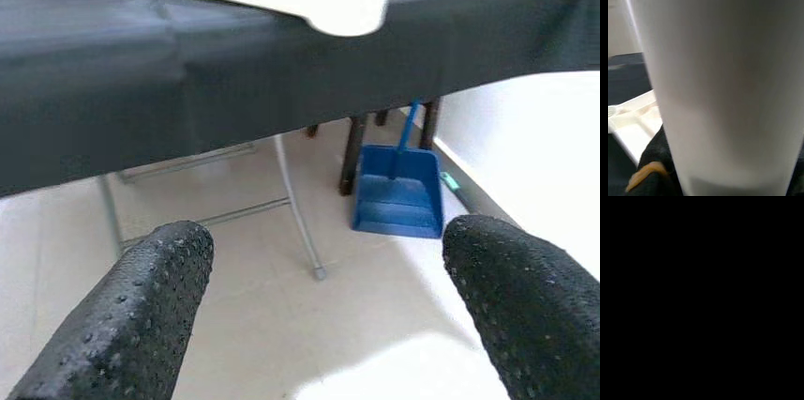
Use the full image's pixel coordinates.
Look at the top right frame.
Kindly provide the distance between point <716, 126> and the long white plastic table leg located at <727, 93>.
approx. 12 mm
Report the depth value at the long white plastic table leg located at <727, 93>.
approx. 47 mm
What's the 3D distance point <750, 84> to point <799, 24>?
approx. 18 mm
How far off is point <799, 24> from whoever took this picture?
approx. 38 mm
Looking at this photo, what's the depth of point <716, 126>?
approx. 53 mm
